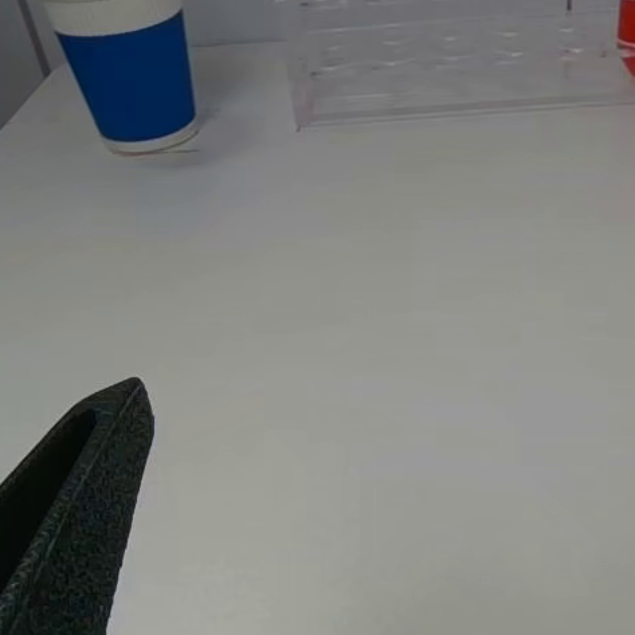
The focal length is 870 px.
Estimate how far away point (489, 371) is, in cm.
33.8
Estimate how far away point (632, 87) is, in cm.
52.6
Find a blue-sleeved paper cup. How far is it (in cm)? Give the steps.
Pixel: (117, 22)
Edge pixels: (69, 63), (187, 48)
Size in pixels = sqrt((187 - 69)^2 + (63 - 48)^2) = 119 px
Physical size: about 6.6 cm
Depth = focal length * physical size / size in pixels = 870 * 6.6 / 119 = 48.3 cm
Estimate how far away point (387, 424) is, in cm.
31.8
